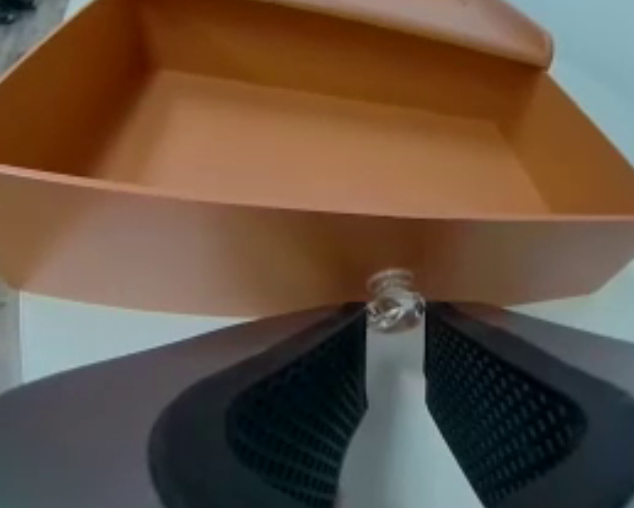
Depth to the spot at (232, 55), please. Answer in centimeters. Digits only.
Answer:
16.3
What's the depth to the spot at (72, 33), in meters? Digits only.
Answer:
0.127
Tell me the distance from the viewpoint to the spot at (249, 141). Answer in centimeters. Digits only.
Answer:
15.8
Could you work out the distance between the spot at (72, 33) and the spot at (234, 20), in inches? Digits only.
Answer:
2.8
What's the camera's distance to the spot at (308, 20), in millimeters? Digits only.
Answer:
140
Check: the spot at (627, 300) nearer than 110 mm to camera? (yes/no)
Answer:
no
